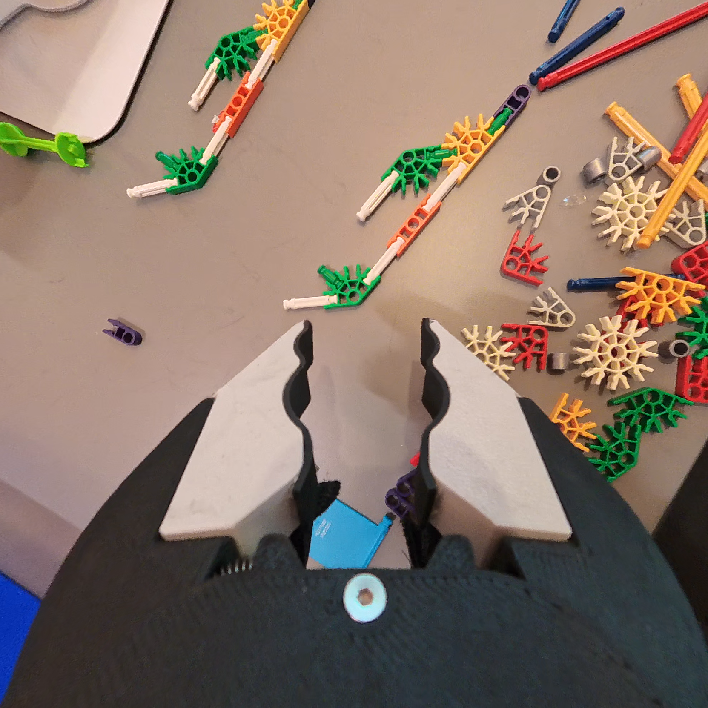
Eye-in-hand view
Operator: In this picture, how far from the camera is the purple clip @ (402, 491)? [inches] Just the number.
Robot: 7.8
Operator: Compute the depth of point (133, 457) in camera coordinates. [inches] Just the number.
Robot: 9.0
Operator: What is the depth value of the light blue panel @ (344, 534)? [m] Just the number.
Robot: 0.202
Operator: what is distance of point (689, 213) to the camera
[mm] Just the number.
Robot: 176
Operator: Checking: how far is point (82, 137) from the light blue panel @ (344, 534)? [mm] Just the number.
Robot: 306
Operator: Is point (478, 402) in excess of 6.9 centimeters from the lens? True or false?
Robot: true
